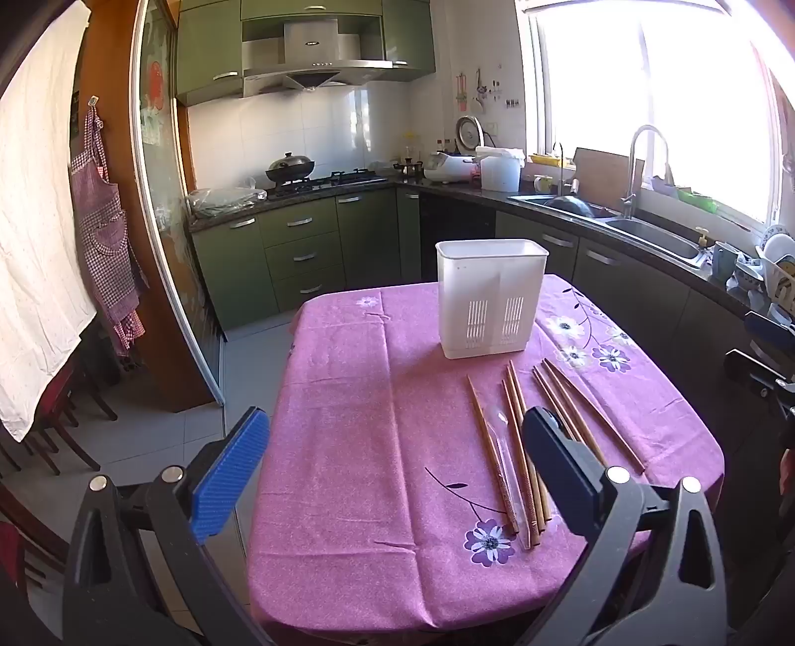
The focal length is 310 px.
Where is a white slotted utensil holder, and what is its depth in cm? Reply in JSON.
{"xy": [491, 297], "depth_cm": 37.9}
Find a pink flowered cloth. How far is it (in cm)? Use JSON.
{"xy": [358, 438], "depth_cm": 33.1}
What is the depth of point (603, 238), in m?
0.726
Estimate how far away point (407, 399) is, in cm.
37.8
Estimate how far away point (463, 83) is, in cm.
156.2
